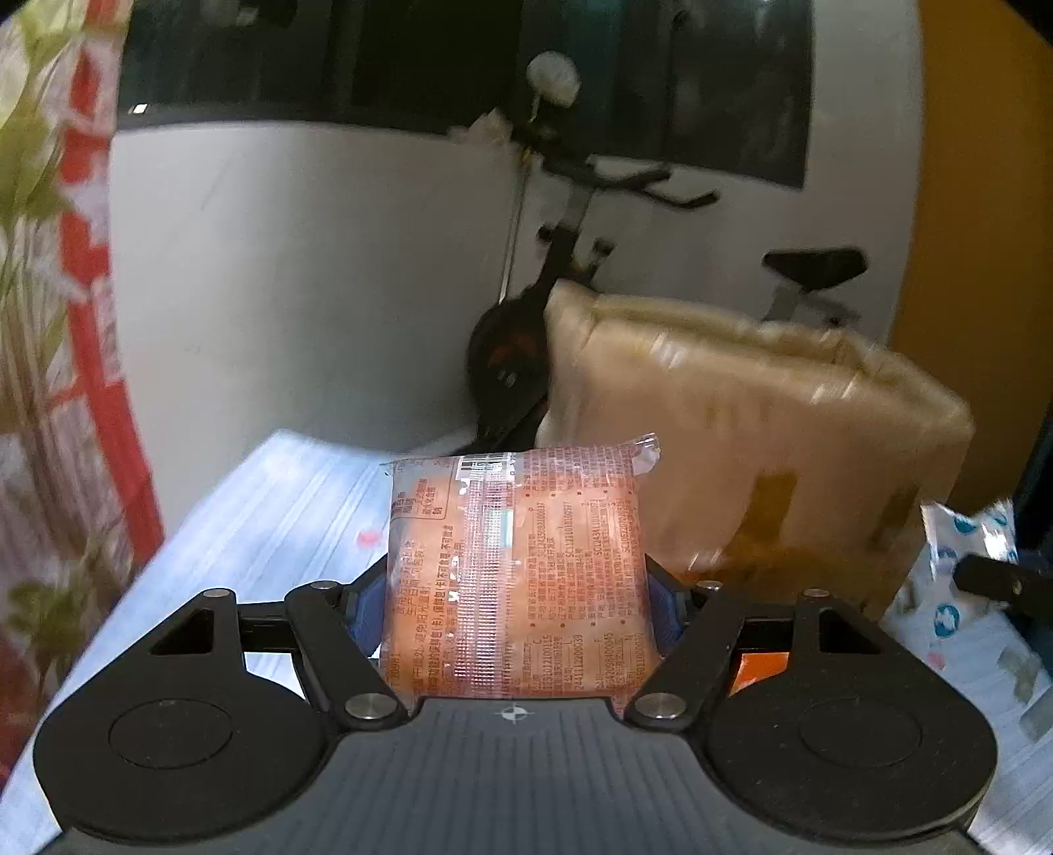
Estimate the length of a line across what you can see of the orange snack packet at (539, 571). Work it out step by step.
Real span: about 6.6 cm
Edge pixels: (388, 572), (645, 571)
Apparent span = sqrt((645 - 388)^2 + (572 - 571)^2) = 257 px
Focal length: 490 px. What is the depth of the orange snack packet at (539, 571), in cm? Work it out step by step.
Distance = focal length * real span / apparent span = 490 * 6.6 / 257 = 12.6 cm
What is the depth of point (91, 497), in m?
0.456
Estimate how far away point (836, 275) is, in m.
0.777
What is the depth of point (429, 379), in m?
1.519
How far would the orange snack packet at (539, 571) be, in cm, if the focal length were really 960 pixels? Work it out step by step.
Distance = focal length * real span / apparent span = 960 * 6.6 / 257 = 24.7 cm
